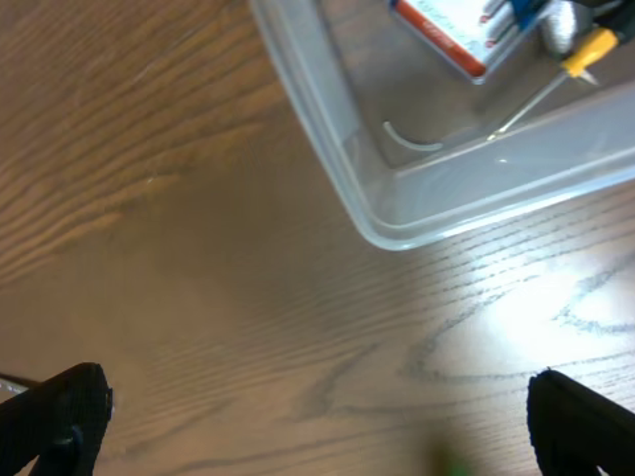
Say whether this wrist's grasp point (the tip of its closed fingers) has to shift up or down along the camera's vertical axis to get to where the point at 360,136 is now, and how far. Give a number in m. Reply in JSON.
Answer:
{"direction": "up", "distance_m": 0.099}

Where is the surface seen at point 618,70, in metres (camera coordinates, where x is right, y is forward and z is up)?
(0.169, 0.237, 0.094)

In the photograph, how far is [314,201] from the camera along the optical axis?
298mm

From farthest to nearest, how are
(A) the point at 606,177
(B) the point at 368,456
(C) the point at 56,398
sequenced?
(B) the point at 368,456, (A) the point at 606,177, (C) the point at 56,398

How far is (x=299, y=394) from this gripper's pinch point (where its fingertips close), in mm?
285

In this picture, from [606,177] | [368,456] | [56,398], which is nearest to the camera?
[56,398]

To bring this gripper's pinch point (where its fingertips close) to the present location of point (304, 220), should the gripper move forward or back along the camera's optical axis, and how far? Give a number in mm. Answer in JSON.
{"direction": "forward", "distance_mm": 209}

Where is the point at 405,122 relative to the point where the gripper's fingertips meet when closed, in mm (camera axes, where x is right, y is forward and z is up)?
(55, 171, 106)

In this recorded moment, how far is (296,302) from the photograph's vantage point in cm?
32.9

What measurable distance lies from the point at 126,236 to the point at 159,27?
0.505ft

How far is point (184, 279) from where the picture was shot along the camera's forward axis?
33.9 centimetres

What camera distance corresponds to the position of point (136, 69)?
0.28 meters

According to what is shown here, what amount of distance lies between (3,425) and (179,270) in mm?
277

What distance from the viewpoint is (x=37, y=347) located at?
1.293ft

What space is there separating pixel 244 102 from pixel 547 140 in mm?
191

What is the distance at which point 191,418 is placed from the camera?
0.39 meters

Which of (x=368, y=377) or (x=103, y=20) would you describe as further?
(x=368, y=377)

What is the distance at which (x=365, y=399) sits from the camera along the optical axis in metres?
0.35

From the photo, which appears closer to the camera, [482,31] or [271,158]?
[482,31]

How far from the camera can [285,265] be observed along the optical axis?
319mm

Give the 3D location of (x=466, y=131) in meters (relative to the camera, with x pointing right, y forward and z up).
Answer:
(0.091, 0.263, 0.065)

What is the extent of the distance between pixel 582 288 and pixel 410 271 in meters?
0.12

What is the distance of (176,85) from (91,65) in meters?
0.06

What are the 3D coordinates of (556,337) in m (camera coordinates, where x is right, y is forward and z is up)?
(0.170, 0.304, -0.071)

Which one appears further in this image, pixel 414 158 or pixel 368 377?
pixel 368 377

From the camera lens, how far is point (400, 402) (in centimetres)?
34.8

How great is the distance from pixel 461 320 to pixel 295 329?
0.12 meters
